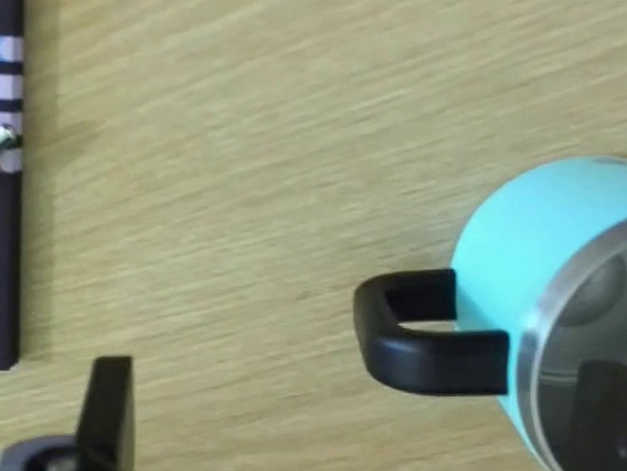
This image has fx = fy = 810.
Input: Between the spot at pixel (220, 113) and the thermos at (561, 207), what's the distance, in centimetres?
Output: approx 12.8 centimetres
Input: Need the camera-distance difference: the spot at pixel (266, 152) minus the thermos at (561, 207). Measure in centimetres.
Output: Roughly 6.3 centimetres.
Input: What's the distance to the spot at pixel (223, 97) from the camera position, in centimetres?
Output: That's 30.7 centimetres.
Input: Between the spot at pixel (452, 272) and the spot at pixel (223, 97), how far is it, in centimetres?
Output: My estimate is 10.6 centimetres.
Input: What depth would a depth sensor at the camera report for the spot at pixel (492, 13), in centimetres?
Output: Somewhere near 30.2 centimetres.
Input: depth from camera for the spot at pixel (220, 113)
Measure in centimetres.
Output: I'd estimate 30.8 centimetres.
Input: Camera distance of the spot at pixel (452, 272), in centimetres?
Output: 29.7 centimetres, roughly.
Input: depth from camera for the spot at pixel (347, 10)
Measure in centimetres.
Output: 30.1 centimetres from the camera.
